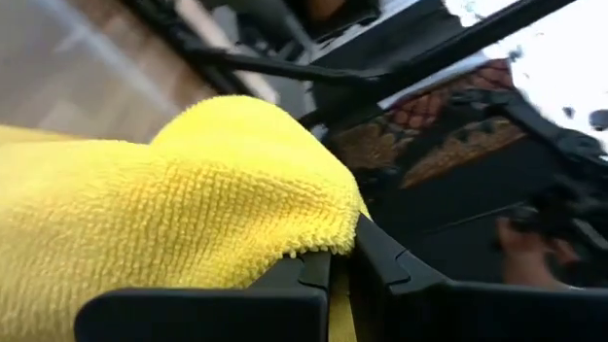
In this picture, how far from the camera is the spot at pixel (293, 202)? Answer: 8 cm
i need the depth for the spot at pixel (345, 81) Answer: 53 cm
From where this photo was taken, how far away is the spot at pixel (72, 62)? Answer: 19 cm
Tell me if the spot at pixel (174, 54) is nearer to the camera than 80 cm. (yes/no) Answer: Yes
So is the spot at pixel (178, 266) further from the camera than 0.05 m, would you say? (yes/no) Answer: Yes
